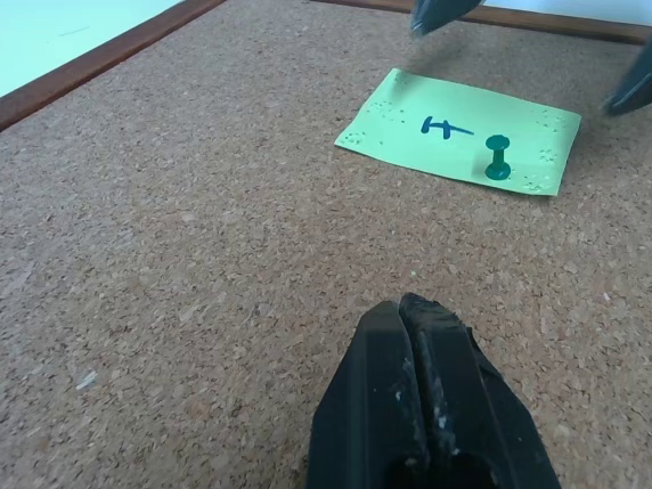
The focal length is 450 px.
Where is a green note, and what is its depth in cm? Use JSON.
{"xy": [424, 124], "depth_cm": 16.3}
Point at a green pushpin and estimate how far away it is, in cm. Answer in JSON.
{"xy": [497, 171], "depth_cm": 14.0}
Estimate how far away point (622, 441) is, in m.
0.088
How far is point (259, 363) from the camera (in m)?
0.100
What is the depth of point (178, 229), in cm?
12.9
